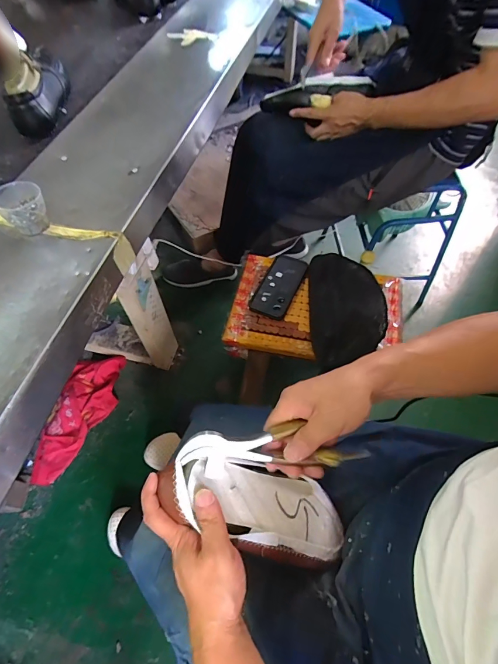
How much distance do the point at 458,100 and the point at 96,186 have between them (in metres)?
0.704

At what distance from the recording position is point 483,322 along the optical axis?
0.381 metres

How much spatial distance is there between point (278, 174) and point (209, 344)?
606 millimetres

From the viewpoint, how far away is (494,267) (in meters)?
1.519

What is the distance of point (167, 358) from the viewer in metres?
1.129

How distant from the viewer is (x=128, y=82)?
75.3cm

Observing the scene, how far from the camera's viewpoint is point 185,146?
2.230ft

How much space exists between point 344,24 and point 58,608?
203.8 cm

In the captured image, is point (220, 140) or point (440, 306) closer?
point (440, 306)

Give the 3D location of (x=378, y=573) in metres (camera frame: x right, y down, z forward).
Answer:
(0.132, 0.245, 0.337)

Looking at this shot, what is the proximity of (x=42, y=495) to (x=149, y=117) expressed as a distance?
1000 mm

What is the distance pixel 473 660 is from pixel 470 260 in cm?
159.1

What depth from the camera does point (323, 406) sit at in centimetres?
32.4

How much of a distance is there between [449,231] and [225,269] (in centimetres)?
75.8

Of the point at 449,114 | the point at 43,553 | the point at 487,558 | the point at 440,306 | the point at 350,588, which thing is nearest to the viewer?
the point at 487,558

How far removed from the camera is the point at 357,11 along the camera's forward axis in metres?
1.305

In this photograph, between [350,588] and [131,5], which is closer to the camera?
[350,588]

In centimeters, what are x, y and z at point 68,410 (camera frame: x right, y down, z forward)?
(-55.7, 24.9, 108.4)

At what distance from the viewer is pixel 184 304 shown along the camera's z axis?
1.298 meters

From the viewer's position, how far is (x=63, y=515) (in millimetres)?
947

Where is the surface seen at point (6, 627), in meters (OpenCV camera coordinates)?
(-0.584, 0.717, 0.813)

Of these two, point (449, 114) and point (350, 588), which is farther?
point (449, 114)

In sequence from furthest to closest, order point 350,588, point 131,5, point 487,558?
point 131,5 → point 350,588 → point 487,558
